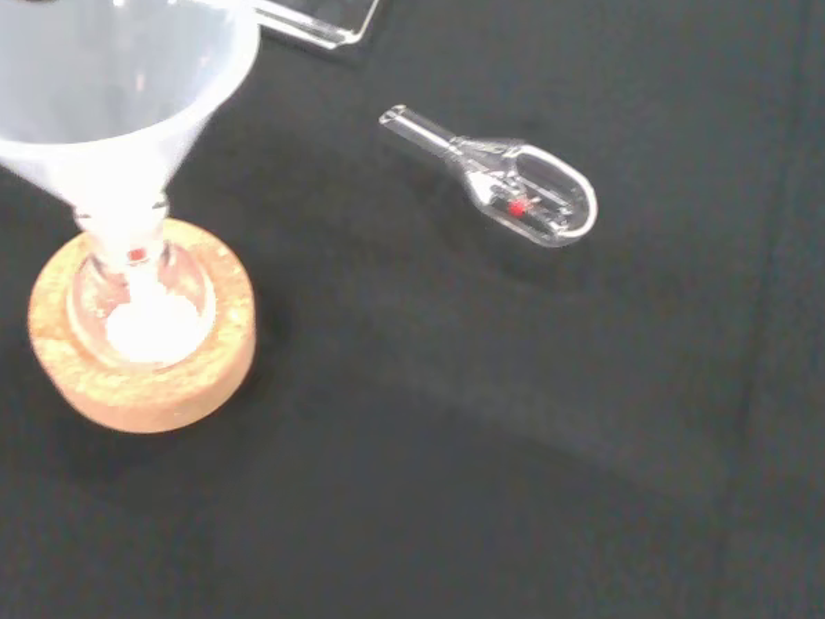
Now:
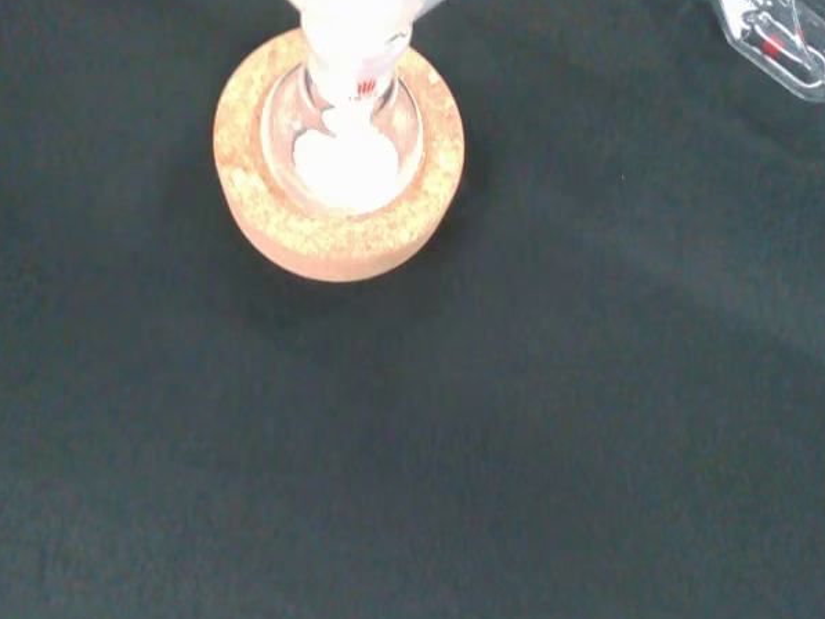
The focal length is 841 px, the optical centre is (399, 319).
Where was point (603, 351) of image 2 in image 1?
[402, 470]
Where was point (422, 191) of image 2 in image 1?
[217, 342]
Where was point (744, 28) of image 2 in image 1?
[492, 197]
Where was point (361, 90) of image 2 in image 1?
[134, 257]
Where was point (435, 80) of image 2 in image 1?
[224, 253]
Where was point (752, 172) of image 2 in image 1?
[514, 308]
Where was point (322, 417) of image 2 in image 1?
[142, 561]
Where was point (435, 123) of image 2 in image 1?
[226, 287]
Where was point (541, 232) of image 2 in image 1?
[338, 373]
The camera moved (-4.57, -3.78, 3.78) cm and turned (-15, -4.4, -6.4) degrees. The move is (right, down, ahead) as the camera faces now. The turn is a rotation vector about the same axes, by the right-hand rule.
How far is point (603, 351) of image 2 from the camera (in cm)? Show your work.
In image 1: (402, 470)
Lens distortion: small
Without the rotation = (402, 470) rotated by (15, 4.4, 6.4) degrees = (462, 252)
Shift in x = 462 - 603 = -141 px
Pixels from centre = 462 - 399 = 63 px
Depth = (focal length × move right - pixels from centre × move ahead) / shift = (841 × (-4.57) - 63 × 3.78) / (-141) = (-3843.37 - 238.14) / (-141) = -4081.51 / (-141) = 28.9 cm
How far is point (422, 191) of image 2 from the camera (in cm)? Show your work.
In image 1: (217, 342)
Lens distortion: small
Without the rotation = (217, 342) rotated by (15, 4.4, 6.4) degrees = (290, 102)
Shift in x = 290 - 422 = -132 px
Pixels from centre = 290 - 399 = -109 px
Depth = (focal length × move right - pixels from centre × move ahead) / shift = (841 × (-4.57) - (-109) × 3.78) / (-132) = (-3843.37 - (-412.02)) / (-132) = -3431.35 / (-132) = 26.0 cm
